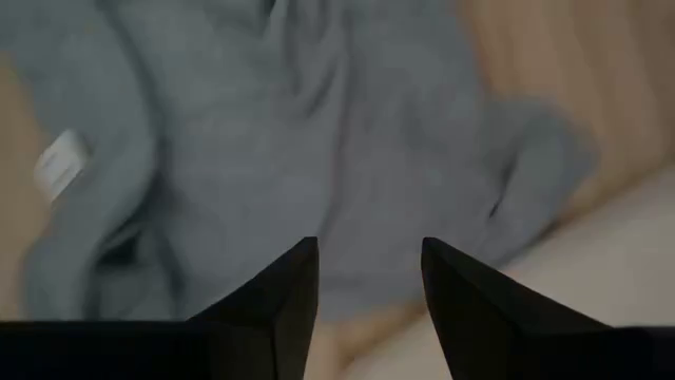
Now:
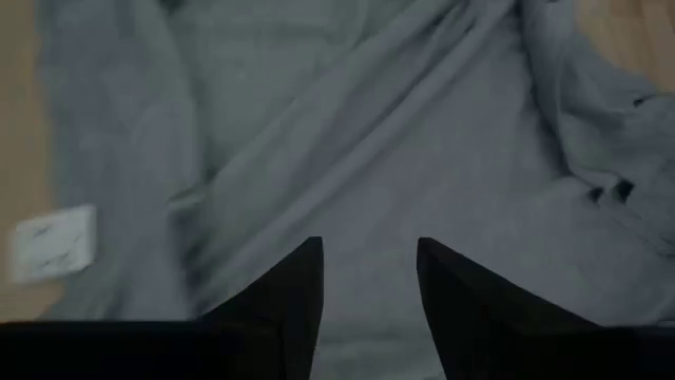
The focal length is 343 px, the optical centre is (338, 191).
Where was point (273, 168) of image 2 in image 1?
[219, 123]
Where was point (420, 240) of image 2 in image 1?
on the gripper
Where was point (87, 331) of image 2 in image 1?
on the gripper
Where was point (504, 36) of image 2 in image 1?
out of view
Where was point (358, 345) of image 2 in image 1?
hidden
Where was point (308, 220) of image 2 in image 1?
[251, 159]
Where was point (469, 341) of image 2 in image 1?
on the gripper
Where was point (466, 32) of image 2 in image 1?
out of view
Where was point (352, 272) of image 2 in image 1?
[289, 194]
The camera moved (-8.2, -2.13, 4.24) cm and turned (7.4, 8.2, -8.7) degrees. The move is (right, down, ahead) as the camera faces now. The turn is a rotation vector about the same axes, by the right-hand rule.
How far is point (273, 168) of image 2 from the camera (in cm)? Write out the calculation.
In image 1: (219, 123)
Lens distortion: small
Without the rotation = (219, 123) rotated by (-7.4, -8.2, 8.7) degrees = (173, 144)
Shift in x = 173 - 273 = -100 px
Pixels from centre = 173 - 338 = -165 px
Depth = (focal length × move right - pixels from centre × move ahead) / shift = (343 × (-8.2) - (-165) × 4.24) / (-100) = (-2812.6 - (-699.6)) / (-100) = -2113 / (-100) = 21.1 cm
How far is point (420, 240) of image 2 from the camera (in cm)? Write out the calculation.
In image 1: it moves with the camera, so can't triangulate
Estimated depth ≈ 10.9 cm
